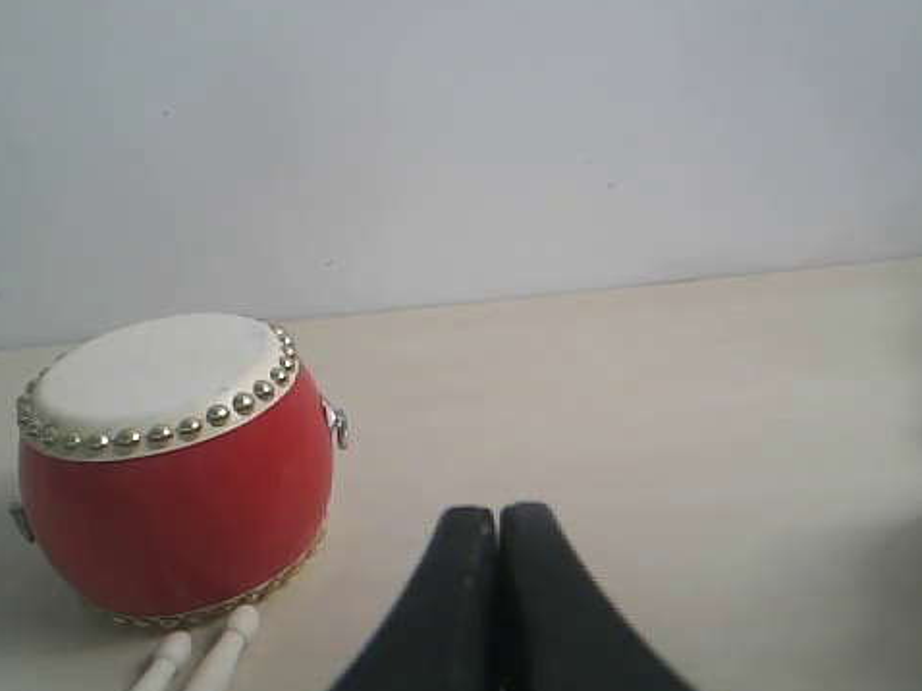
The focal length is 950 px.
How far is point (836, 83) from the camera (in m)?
0.618
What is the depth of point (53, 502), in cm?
36.9
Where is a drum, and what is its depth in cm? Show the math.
Position in the image: (182, 435)
Edge pixels: (18, 470), (332, 470)
Apparent size = 332 - 18 = 314 px
True size ≈ 12.9 cm
Distance from the camera = focal length × true size / apparent size = 950 × 12.9 / 314 = 39.0 cm
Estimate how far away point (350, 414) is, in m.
0.575
